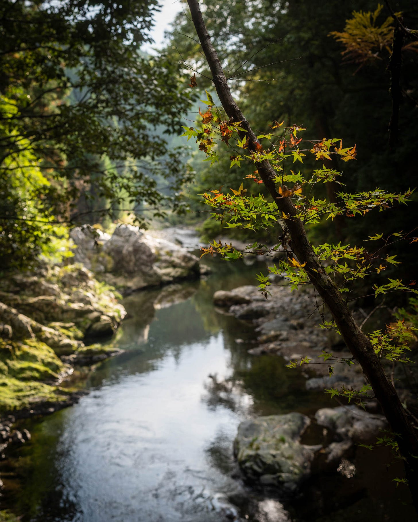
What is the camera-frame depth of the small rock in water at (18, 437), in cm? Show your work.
Edges: (10, 438), (25, 438)
True size across the view ≈ 28.5 cm
Size in pixels = 25 - 10 = 15 px
Focal length ≈ 360 px
Depth = focal length · true size / size in pixels = 360 · 28.5 / 15 = 684.0 cm
